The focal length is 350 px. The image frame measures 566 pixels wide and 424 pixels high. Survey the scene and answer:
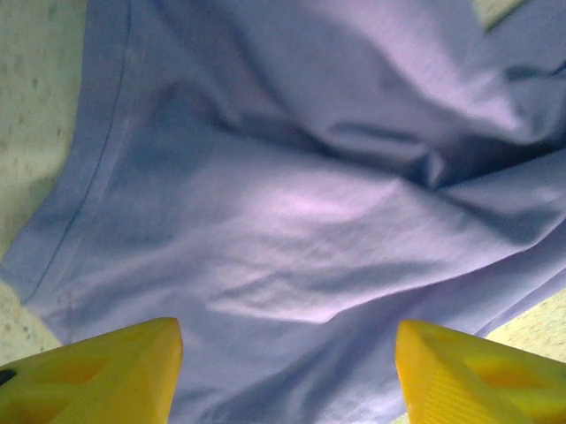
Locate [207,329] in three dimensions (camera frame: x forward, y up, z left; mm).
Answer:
(189, -65, 42)

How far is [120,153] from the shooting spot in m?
0.15

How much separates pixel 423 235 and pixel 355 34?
10.4 cm

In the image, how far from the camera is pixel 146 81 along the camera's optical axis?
15.0cm

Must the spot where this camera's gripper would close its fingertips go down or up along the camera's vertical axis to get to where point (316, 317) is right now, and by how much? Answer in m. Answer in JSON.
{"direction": "down", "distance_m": 0.028}

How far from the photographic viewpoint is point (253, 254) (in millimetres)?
184

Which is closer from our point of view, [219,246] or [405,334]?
[405,334]

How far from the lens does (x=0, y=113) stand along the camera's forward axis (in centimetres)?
13.9

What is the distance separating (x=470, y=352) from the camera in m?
0.07

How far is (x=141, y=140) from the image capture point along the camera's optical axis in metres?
0.15

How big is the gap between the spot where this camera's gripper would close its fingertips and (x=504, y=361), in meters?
0.05

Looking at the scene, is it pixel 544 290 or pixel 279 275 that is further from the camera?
pixel 544 290

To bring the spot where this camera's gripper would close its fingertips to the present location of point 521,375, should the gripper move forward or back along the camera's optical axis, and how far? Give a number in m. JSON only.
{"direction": "back", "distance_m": 0.027}

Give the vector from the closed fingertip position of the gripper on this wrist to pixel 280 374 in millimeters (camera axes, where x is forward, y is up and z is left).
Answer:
(116, -65, 3)

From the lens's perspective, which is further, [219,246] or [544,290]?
[544,290]

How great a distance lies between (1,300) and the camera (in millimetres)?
158

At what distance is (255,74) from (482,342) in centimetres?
13.8

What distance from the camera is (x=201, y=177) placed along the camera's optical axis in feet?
0.55

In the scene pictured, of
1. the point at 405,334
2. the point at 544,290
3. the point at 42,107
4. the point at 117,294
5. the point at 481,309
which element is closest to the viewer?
the point at 405,334

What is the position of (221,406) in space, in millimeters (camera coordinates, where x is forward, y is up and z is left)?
(204, -117, 37)

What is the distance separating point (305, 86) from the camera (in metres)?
0.17

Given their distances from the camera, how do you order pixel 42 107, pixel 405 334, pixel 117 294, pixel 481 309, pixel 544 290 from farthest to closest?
1. pixel 544 290
2. pixel 481 309
3. pixel 117 294
4. pixel 42 107
5. pixel 405 334

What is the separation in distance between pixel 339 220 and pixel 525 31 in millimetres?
152

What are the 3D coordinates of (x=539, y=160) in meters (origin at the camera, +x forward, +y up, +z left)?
(0.171, 0.026, -0.129)

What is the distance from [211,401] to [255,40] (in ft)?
0.65

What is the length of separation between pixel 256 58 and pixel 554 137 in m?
0.17

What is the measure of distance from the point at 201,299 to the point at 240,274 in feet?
0.08
